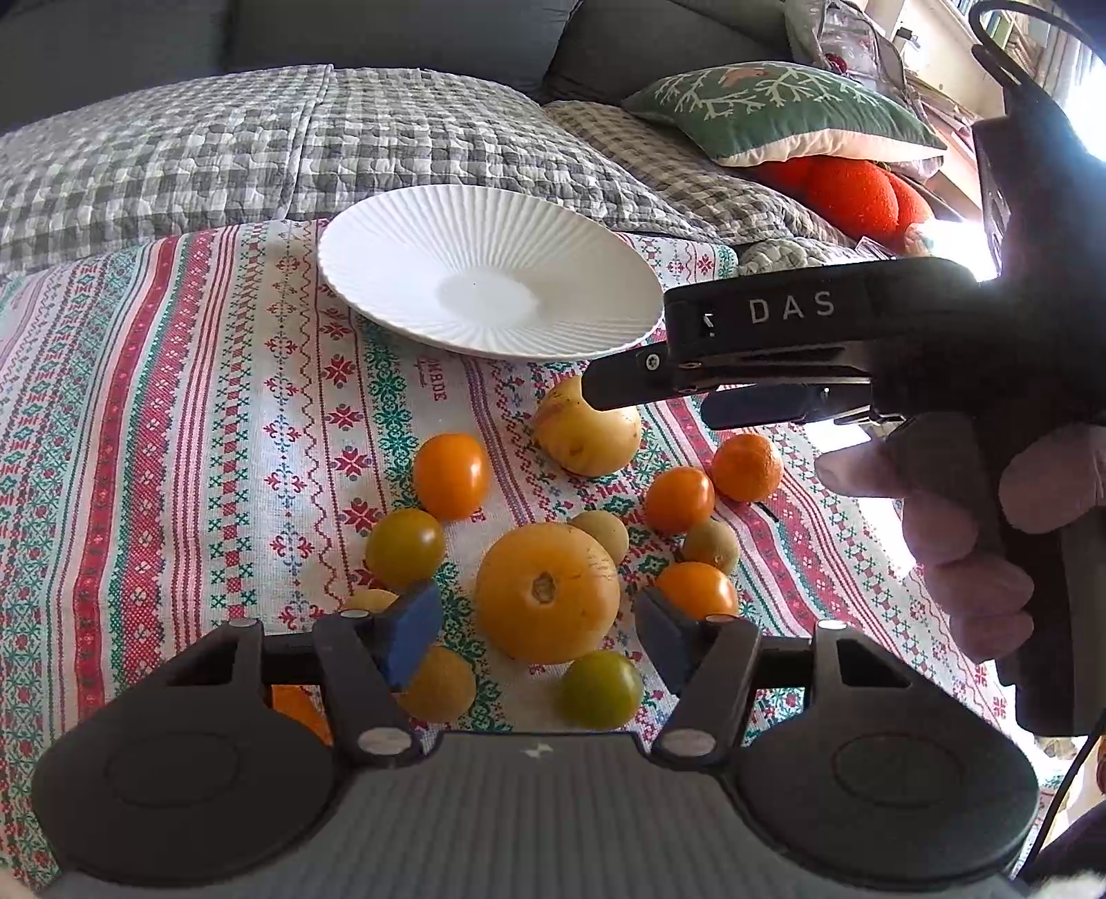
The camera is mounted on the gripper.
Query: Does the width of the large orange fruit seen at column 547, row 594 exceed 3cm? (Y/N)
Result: Y
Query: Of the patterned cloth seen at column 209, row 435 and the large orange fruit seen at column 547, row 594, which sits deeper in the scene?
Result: patterned cloth
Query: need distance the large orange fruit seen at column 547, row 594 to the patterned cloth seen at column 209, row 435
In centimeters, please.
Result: 16.9
